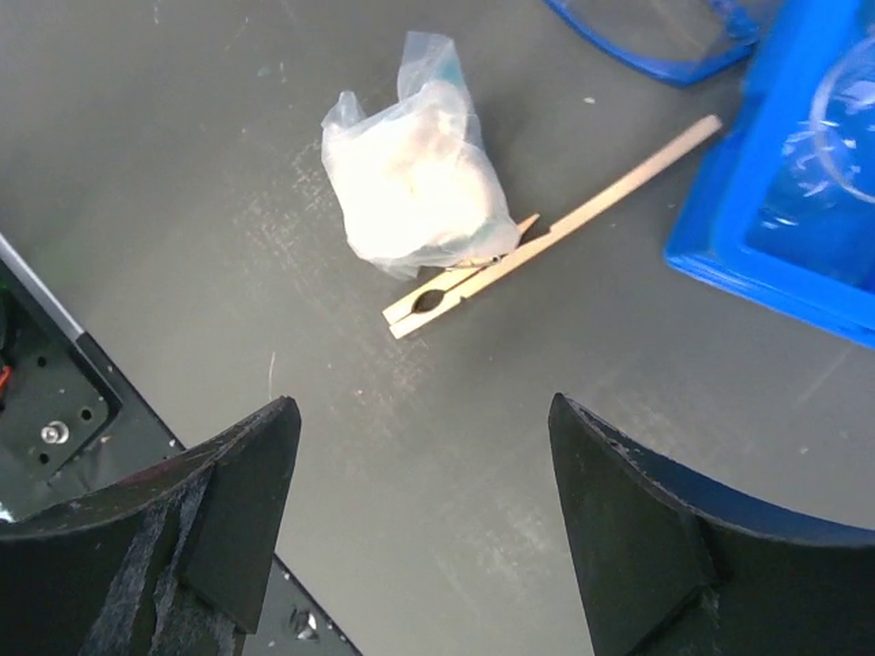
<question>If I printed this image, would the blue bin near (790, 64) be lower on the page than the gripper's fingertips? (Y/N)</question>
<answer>N.</answer>
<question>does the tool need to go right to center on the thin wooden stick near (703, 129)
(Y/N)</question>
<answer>Y</answer>
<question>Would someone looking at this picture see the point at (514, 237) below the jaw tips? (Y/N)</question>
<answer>N.</answer>
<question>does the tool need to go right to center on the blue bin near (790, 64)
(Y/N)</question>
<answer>Y</answer>
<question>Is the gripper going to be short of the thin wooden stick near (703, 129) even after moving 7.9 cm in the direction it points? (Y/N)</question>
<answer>Y</answer>
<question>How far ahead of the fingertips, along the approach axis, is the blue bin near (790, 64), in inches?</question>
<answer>Roughly 3.5 in.</answer>
